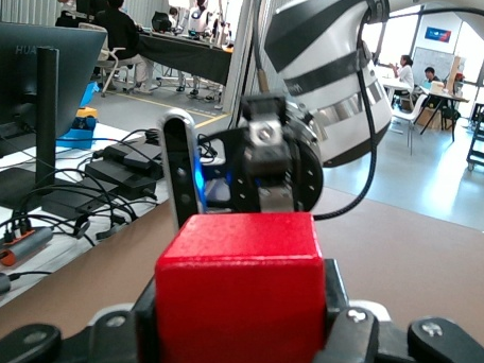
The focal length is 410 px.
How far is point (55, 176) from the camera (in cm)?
103.3
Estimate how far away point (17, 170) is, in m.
1.02
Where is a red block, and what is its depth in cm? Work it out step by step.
Pixel: (242, 296)
Edges: (156, 294), (324, 294)
Size in pixels = 324 - 156 = 168 px
Physical size: about 4.9 cm
Depth = focal length * physical size / size in pixels = 410 * 4.9 / 168 = 12.0 cm
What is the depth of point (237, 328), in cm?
11.9
